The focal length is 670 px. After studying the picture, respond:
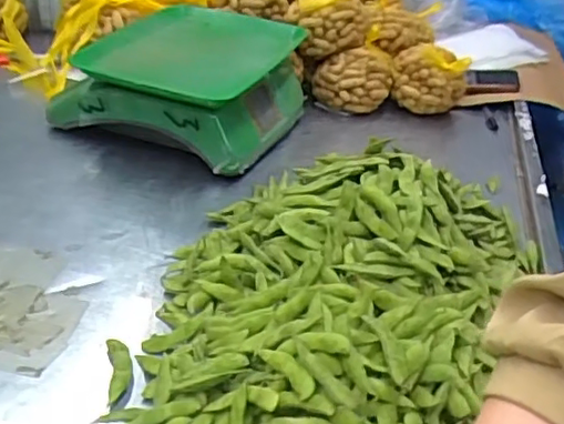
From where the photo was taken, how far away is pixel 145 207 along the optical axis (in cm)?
74.9

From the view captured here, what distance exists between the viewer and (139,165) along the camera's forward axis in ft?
2.69

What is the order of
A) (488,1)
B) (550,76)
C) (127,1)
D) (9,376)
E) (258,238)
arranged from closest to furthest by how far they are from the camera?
(9,376), (258,238), (127,1), (550,76), (488,1)

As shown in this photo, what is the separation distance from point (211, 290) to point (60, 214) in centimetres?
21.7

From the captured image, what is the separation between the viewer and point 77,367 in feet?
1.76

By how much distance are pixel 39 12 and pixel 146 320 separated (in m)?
0.76

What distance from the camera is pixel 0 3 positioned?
3.410ft

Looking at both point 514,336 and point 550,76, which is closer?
point 514,336

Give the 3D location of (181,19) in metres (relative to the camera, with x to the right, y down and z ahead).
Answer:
(-0.145, -0.276, 0.966)

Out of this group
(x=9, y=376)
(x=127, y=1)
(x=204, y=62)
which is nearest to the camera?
(x=9, y=376)

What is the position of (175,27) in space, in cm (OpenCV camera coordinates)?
(-14.8, -25.6, 93.1)

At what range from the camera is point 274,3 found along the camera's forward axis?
3.309 ft

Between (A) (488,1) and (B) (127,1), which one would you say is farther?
(A) (488,1)

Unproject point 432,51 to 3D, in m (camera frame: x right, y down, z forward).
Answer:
(0.222, -0.236, 1.000)

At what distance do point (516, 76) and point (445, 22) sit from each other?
0.604 feet

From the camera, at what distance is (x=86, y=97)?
810mm

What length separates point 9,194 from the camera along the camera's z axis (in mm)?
742

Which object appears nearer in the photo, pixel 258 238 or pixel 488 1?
pixel 258 238

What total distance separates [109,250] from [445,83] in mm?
564

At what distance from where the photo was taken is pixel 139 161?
0.83 metres

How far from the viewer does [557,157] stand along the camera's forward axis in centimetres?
132.2

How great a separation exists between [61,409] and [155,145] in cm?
41.3

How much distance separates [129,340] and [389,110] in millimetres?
570
